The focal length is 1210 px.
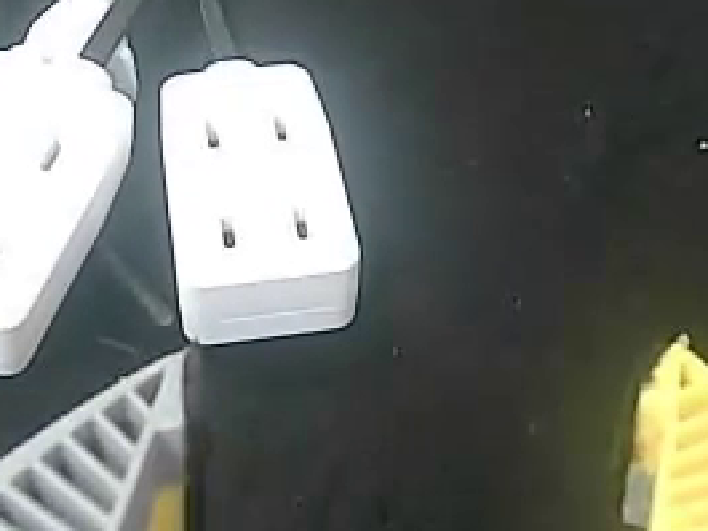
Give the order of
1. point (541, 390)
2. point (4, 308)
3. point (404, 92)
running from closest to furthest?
point (4, 308)
point (541, 390)
point (404, 92)

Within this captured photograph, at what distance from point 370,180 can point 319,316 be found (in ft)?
0.133

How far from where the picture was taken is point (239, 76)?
218 millimetres

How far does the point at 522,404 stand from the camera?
0.684 feet

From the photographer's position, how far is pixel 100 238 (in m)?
0.219

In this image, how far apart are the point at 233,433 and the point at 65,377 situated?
30 mm

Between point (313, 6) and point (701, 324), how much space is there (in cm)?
10.2

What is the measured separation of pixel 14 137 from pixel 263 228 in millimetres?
43

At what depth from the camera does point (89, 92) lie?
0.203 metres

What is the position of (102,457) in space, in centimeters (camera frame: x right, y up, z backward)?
(-2.3, -1.8, -11.2)

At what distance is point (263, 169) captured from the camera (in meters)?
0.203

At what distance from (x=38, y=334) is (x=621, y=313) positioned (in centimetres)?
10.1

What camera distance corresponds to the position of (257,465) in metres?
0.199

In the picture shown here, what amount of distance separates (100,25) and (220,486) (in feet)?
0.298

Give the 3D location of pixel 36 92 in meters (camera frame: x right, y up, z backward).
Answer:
(-0.053, 0.029, -0.200)

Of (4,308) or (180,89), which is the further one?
(180,89)

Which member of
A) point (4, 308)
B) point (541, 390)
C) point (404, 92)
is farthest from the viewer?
point (404, 92)

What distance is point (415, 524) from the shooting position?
0.644 ft

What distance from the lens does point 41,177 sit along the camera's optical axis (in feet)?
0.631

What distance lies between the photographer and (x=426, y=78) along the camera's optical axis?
24.6 cm

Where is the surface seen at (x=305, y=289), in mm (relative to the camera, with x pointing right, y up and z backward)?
(-8, -4, -195)

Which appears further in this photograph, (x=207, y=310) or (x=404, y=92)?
(x=404, y=92)
